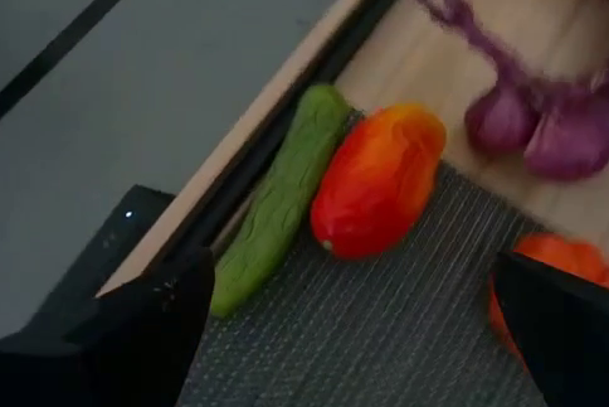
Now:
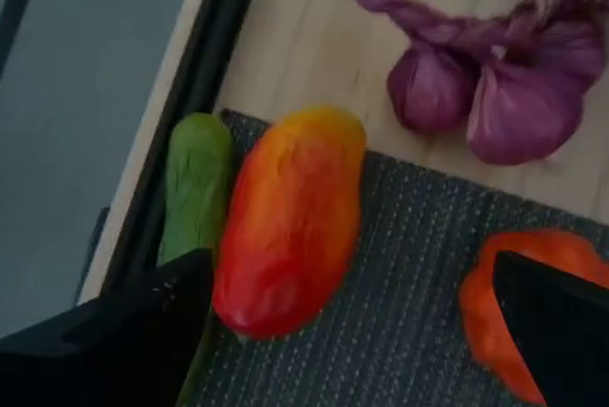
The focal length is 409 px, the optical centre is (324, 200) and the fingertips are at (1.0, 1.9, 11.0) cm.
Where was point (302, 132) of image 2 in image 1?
[410, 114]
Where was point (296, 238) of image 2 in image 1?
[396, 179]
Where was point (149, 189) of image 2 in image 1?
[265, 130]
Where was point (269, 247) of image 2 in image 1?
[374, 180]
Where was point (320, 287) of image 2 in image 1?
[397, 225]
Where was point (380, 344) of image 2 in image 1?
[413, 308]
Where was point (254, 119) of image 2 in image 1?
[357, 110]
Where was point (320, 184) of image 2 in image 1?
[417, 153]
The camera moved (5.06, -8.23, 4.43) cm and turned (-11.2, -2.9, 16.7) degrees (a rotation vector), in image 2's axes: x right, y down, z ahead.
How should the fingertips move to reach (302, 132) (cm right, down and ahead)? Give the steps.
Match in image 1: (410, 114)
Lens distortion: small
Corrected for the turn = (410, 114) rotated by (11.2, 2.9, -16.7) degrees = (395, -1)
Shift in y = -1 - 132 = -133 px
Pixels from centre = -1 - 200 = -201 px
Depth = (focal length * move down - pixels from centre * move ahead) / shift = (409 * (-8.23) - (-201) * 4.43) / (-133) = (-3366.07 - (-890.43)) / (-133) = -2475.64 / (-133) = 18.6 cm
Right of the camera = (x - centre x) * depth / focal length = (302 - 324) * 18.6 / 409 = -1.0 cm
Down from the camera = (y - centre y) * depth / focal length = (132 - 200) * 18.6 / 409 = -3.1 cm
Offset = (right, down, depth) - fingertips = (-1.0, -3.1, 18.6) - (1.0, 1.9, 11.0) = (-2.0, -5.0, 7.6) cm
Between the fingers? no
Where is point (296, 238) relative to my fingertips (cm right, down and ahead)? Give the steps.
Match in image 1: (396, 179)
Lens distortion: small
Corrected for the turn = (396, 179) rotated by (11.2, 2.9, -16.7) degrees = (399, 73)
Shift in y = 73 - 238 = -165 px
Pixels from centre = 73 - 200 = -127 px
Depth = (focal length * move down - pixels from centre * move ahead) / shift = (409 * (-8.23) - (-127) * 4.43) / (-165) = (-3366.07 - (-562.61)) / (-165) = -2803.46 / (-165) = 17.0 cm
Right of the camera = (x - centre x) * depth / focal length = (296 - 324) * 17.0 / 409 = -1.2 cm
Down from the camera = (y - centre y) * depth / focal length = (238 - 200) * 17.0 / 409 = 1.6 cm
Offset = (right, down, depth) - fingertips = (-1.2, 1.6, 17.0) - (1.0, 1.9, 11.0) = (-2.2, -0.3, 6.0) cm
Between the fingers? no
